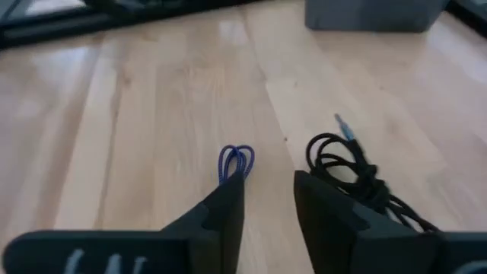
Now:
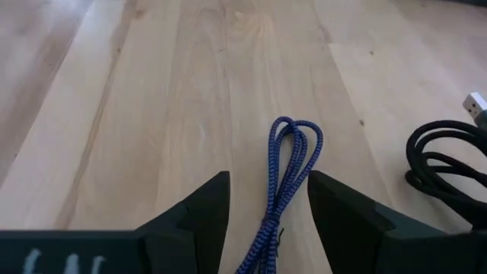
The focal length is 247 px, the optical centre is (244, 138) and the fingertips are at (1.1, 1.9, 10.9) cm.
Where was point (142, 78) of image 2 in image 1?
[135, 132]
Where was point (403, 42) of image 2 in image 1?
[320, 71]
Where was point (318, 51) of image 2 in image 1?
[257, 89]
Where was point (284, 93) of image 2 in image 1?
[231, 125]
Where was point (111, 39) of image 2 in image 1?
[110, 105]
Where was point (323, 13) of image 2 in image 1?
[263, 58]
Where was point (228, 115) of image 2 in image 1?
[194, 148]
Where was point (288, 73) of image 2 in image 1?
[234, 110]
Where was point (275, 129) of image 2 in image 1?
[222, 155]
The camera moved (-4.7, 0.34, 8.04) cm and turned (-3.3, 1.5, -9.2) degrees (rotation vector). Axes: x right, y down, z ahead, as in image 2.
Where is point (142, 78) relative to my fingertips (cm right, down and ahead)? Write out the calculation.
In image 1: (135, 132)
Lens distortion: small
Corrected for the turn = (135, 132) rotated by (3.3, -1.5, 9.2) degrees = (130, 99)
Disparity in y = 99 - 78 = 21 px
Pixels from centre = 99 - 138 = -39 px
Depth = (focal length * move down - pixels from centre * move ahead) / disparity = (247 * 0.34 - (-39) * 8.04) / 21 = (83.98 - (-313.56)) / 21 = 397.54 / 21 = 18.9 cm
Right of the camera = (x - centre x) * depth / focal length = (142 - 244) * 18.9 / 247 = -7.8 cm
Down from the camera = (y - centre y) * depth / focal length = (78 - 138) * 18.9 / 247 = -4.6 cm
From the fingertips = (right, down, depth) - fingertips = (-7.8, -4.6, 18.9) - (1.1, 1.9, 10.9) = (-8.9, -6.5, 8.0) cm
Is that point where the fingertips would close? no
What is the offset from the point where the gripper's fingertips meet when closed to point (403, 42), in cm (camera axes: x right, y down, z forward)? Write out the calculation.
In image 1: (320, 71)
Lens distortion: small
Corrected for the turn = (320, 71) rotated by (3.3, -1.5, 9.2) degrees = (325, 69)
Disparity in x = 325 - 403 = -78 px
Pixels from centre = 325 - 244 = 81 px
Depth = (focal length * move right - pixels from centre * move ahead) / disparity = (247 * (-4.7) - 81 * 8.04) / (-78) = (-1160.9 - 651.24) / (-78) = -1812.14 / (-78) = 23.2 cm
Right of the camera ~ 15.1 cm
Down from the camera ~ -9.1 cm
From the fingertips = (right, down, depth) - fingertips = (15.1, -9.1, 23.2) - (1.1, 1.9, 10.9) = (14.0, -11.0, 12.3) cm
Is that point where the fingertips would close? no
